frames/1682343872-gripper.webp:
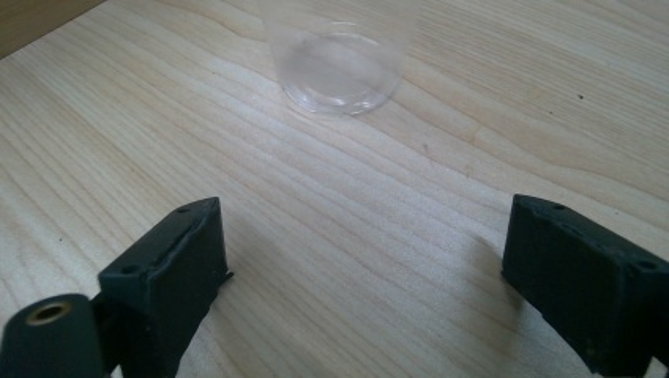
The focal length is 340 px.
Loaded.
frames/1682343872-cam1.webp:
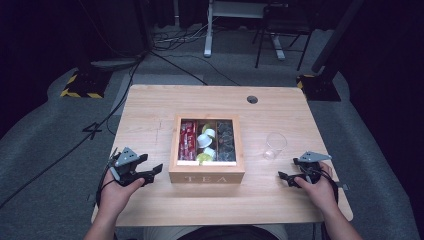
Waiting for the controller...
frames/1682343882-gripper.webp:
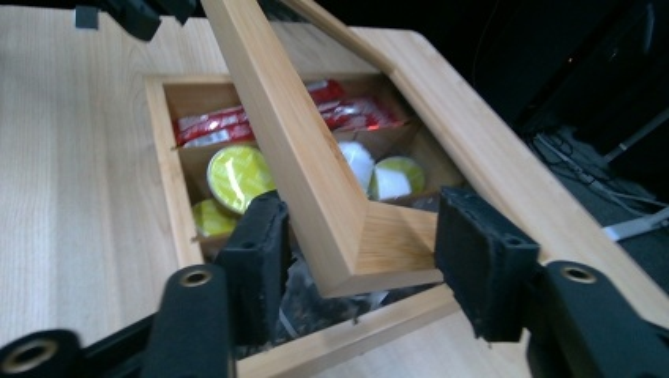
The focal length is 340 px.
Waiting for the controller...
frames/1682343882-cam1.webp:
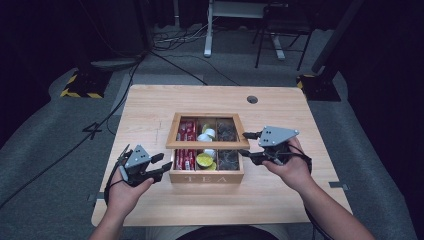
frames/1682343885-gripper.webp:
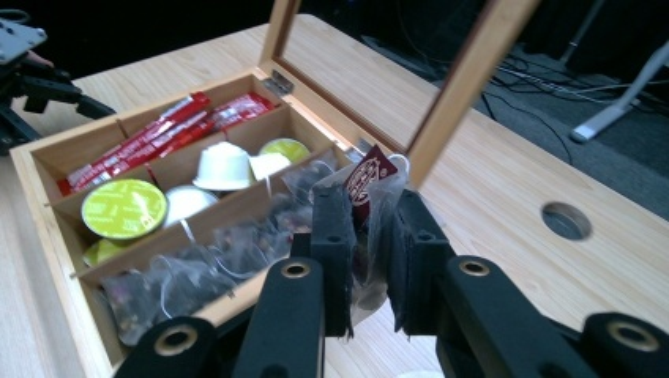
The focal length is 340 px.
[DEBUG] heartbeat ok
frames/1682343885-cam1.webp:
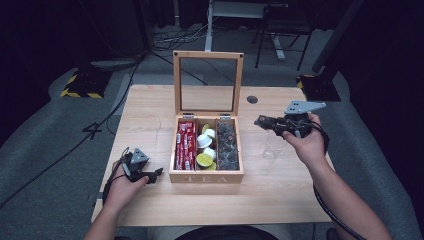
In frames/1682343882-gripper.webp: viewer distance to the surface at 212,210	23.4 cm
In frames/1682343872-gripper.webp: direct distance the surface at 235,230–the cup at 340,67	7.1 cm
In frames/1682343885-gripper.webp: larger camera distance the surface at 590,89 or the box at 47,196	the surface at 590,89
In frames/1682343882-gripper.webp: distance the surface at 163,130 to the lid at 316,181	17.2 cm
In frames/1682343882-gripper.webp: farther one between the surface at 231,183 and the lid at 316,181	the surface at 231,183
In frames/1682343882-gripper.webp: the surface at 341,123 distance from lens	28.9 cm
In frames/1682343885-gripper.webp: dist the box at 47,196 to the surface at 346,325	27.0 cm
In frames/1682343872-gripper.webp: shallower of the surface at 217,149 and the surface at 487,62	the surface at 217,149
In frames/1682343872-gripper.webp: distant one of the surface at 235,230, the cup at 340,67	the cup at 340,67
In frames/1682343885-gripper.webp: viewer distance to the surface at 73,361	24.3 cm
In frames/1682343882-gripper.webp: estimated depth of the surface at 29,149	27.3 cm
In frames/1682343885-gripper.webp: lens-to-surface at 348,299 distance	7.8 cm
